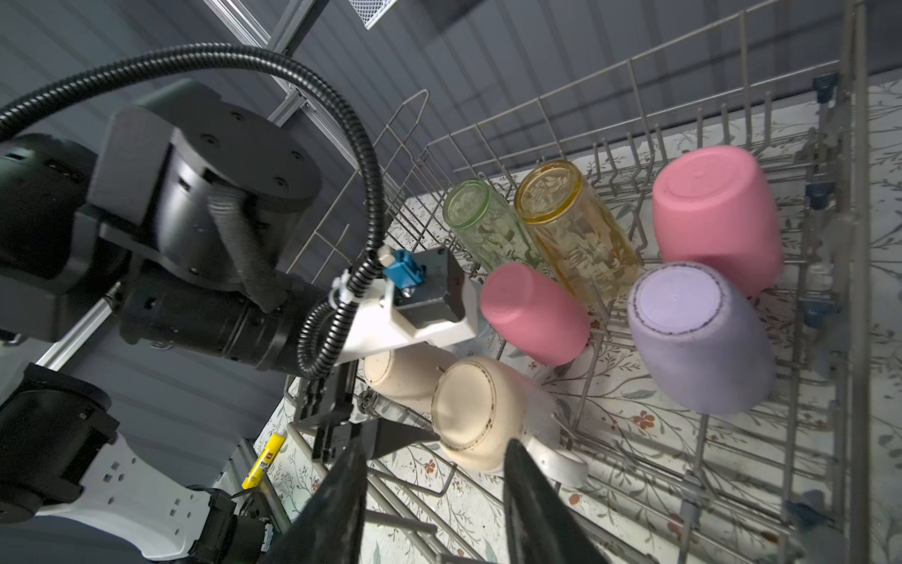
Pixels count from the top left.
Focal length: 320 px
Based on this wrist cam shot, is the beige cup at pixel <402, 372> left of where the TCP is now? Write 1 for yes and 0 for no.

1

fingertips to the beige cup at pixel <402, 372>, forward component along the gripper's pointing direction only? Use mm.

about 197 mm

How far apart sideways are the gripper tips and the pink cup at pixel <712, 198>, and in what direction? Use mm.

191 mm to the right

Tell me the sideways offset of the white mug at pixel <490, 406> relative to the end effector. Use mm.

46 mm to the right

How far is the pink cup at pixel <712, 198> from the tool's pointing line, up or down, in the wrist camera image? Use mm.

34 mm up

Going 70 mm along the direction the fingers point: short of the white mug at pixel <490, 406> still? Write 1 for yes and 0 for no.

1

